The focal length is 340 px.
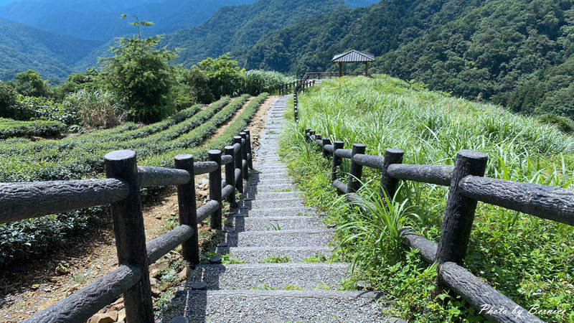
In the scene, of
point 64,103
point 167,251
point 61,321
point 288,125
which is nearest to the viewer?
point 61,321

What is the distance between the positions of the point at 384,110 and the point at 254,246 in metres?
6.55

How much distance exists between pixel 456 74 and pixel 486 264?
145 feet

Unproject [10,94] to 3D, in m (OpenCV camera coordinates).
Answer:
(-11.73, -2.84, 14.20)

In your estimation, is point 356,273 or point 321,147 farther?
point 321,147

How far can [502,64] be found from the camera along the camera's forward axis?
38.8 m

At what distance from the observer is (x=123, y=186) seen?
1.74m

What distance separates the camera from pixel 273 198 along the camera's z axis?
5.59 meters

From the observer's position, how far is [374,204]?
2.88 m

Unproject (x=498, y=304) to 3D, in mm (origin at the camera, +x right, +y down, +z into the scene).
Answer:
(995, 674, 1578)

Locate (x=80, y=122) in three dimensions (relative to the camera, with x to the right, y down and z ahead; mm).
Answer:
(-8679, -1640, 14047)

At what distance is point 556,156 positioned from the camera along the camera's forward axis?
5.21m

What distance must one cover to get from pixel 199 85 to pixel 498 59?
35935 mm

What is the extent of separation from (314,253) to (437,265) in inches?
57.0

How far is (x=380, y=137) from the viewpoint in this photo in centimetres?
506

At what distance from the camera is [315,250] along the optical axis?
3.37m

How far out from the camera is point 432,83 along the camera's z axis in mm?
40031

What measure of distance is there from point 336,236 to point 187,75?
21.5 metres

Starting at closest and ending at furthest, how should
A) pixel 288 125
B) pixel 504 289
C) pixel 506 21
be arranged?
pixel 504 289, pixel 288 125, pixel 506 21

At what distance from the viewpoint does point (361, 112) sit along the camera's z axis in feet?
31.0

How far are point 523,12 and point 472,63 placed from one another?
10.0 m

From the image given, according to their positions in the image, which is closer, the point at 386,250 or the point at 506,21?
the point at 386,250

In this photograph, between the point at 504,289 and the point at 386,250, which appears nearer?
the point at 504,289
